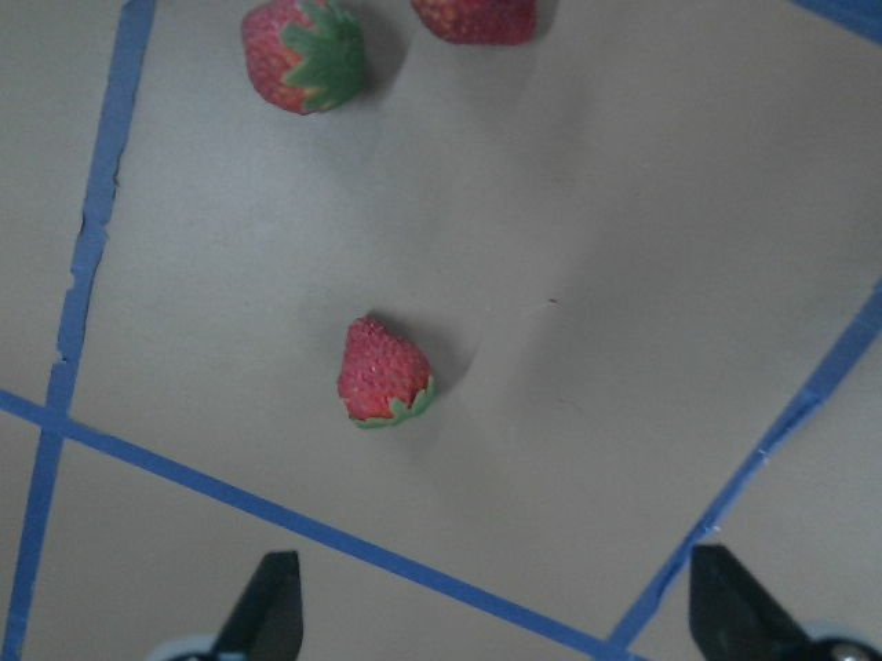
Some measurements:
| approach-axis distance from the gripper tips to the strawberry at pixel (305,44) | 0.014 m |
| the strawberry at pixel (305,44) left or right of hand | left |
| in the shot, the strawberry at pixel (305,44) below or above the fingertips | above |
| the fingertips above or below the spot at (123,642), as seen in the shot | above |
